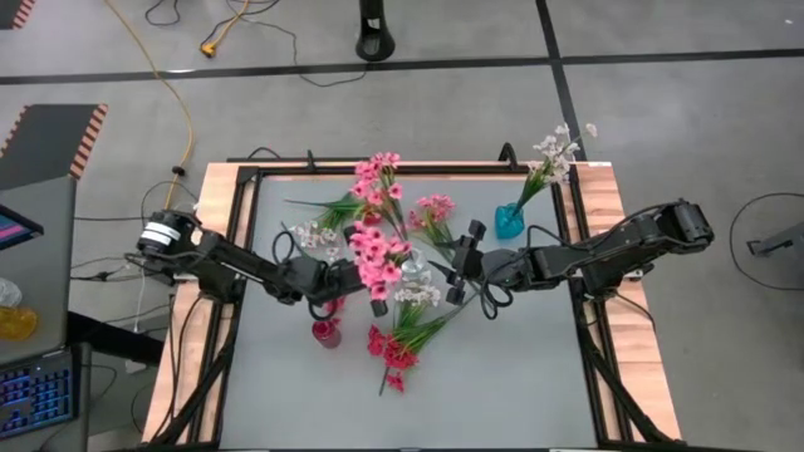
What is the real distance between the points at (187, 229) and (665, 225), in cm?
86.3
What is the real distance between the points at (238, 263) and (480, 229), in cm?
47.8
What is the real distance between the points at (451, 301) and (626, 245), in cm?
33.6
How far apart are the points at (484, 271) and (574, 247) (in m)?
0.175
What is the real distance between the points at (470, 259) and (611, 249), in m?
0.248
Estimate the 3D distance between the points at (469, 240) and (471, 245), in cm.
1.8
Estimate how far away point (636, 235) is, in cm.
68.2
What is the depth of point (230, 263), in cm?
70.5
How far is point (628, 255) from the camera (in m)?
0.815
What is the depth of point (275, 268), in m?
0.774
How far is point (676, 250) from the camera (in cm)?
68.3
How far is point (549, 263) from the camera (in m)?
0.756
